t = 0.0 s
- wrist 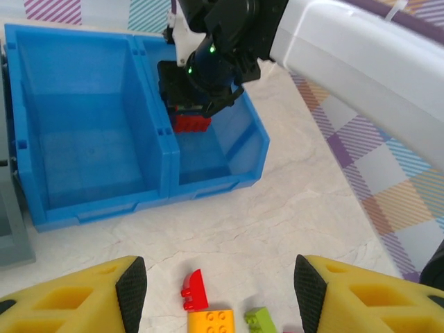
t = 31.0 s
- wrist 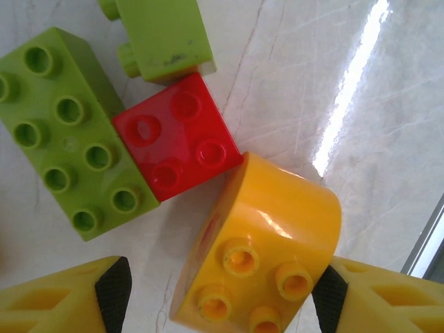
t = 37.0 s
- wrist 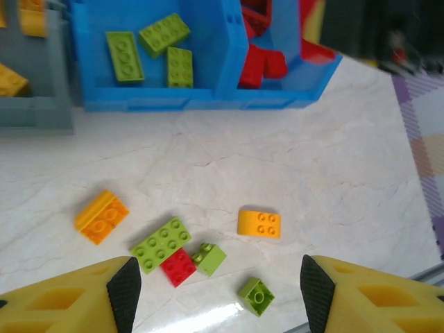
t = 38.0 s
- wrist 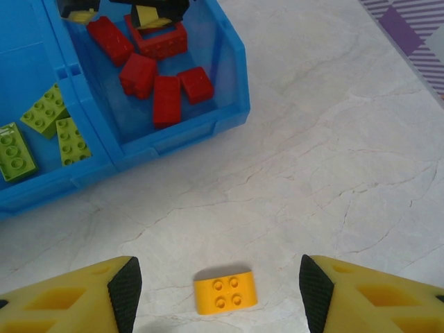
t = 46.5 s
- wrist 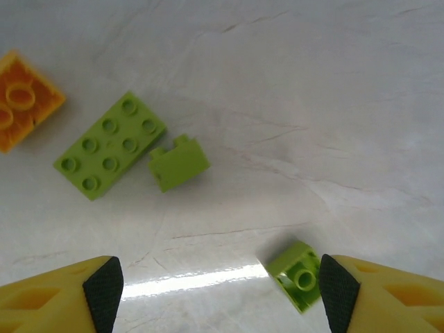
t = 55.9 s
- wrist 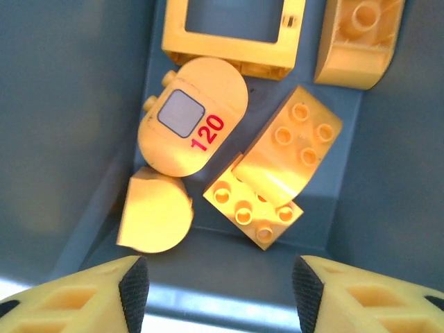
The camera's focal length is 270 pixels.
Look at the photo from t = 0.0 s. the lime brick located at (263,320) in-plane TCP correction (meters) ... right by 0.059; down by 0.262
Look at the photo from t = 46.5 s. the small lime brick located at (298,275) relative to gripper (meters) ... right by 0.051; down by 0.066; forward by 0.058
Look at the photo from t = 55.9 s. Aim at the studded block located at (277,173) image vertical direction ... up
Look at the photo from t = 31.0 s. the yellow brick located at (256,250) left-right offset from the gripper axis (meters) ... right by 0.010
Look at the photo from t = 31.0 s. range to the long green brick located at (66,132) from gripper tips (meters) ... 0.068
